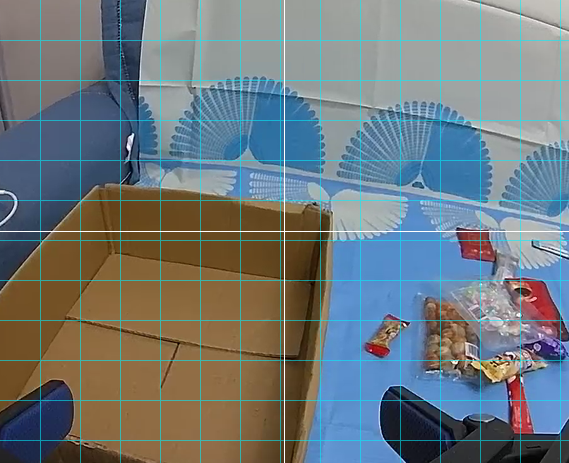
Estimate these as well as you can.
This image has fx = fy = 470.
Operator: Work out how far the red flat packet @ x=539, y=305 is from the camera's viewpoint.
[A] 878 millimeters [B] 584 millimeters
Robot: [B]
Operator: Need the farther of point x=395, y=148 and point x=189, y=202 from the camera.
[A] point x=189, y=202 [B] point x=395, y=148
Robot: [B]
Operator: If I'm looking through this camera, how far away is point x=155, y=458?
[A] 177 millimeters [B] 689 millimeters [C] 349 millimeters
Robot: [C]
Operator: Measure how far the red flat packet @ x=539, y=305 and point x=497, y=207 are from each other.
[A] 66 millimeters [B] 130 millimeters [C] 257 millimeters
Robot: [C]
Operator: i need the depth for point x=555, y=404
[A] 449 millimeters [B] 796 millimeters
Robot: [A]
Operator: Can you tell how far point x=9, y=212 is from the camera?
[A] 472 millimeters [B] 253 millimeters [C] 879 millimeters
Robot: [A]
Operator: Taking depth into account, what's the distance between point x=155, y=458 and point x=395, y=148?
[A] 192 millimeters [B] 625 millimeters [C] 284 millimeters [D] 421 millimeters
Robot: [B]
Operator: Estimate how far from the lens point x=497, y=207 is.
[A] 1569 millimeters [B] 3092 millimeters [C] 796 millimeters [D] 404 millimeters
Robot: [C]
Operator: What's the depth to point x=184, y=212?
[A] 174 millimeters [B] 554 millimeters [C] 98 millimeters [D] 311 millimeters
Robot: [B]
